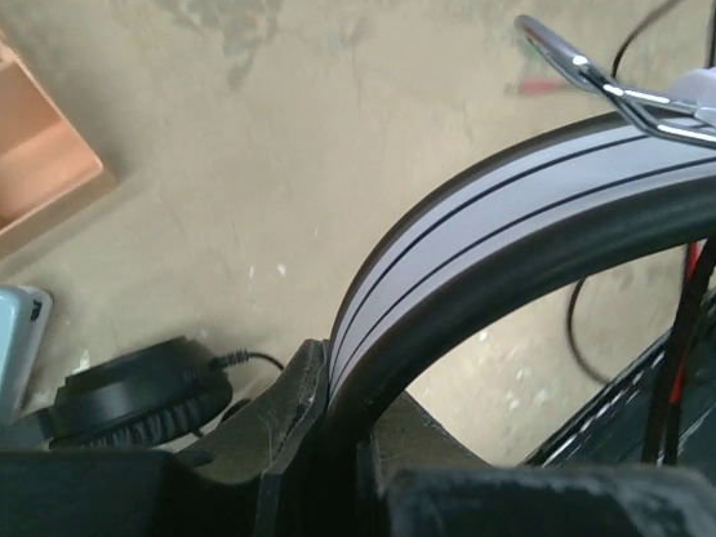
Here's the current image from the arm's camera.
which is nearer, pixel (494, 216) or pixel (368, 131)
pixel (494, 216)

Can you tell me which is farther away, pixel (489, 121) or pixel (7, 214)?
pixel (489, 121)

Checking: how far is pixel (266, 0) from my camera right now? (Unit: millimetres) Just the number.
434

